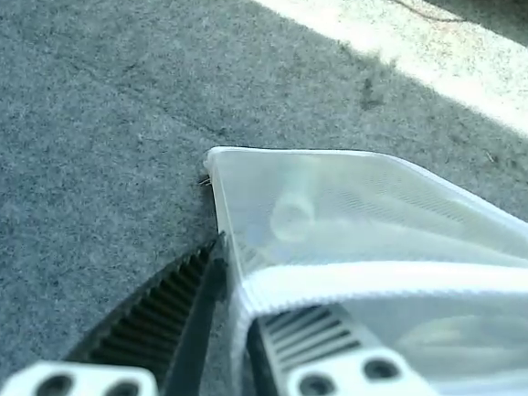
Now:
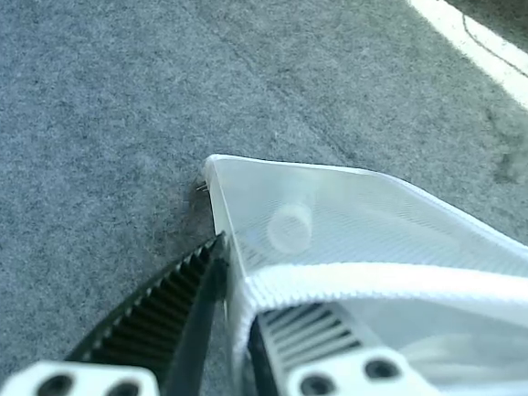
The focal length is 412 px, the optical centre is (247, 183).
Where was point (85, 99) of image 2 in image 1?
out of view
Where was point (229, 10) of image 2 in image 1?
[54, 23]
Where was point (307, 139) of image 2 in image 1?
[173, 130]
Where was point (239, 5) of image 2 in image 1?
[62, 15]
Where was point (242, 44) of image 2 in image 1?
[78, 54]
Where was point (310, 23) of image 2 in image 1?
[141, 10]
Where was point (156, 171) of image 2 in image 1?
[29, 217]
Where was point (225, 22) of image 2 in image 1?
[53, 37]
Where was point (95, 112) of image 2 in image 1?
out of view
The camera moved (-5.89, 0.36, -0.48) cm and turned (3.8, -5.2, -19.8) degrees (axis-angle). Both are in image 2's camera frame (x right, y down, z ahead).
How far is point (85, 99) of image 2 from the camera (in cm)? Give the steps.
In image 1: out of view, so can't triangulate
Estimated depth ≈ 31.5 cm
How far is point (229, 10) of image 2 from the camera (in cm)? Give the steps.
In image 1: (54, 23)
Lens distortion: small
With the camera's turn undone = (54, 23) rotated by (-3.8, 5.2, 19.8) degrees = (158, 12)
Parallax in x = 158 − 229 = -71 px
Pixels from centre = 158 − 247 = -89 px
Depth = (focal length × move right − pixels from centre × move ahead) / parallax = (412 × (-5.89) − (-89) × (-0.48)) / (-71) = (-2426.68 − 42.72) / (-71) = -2469.4 / (-71) = 34.8 cm
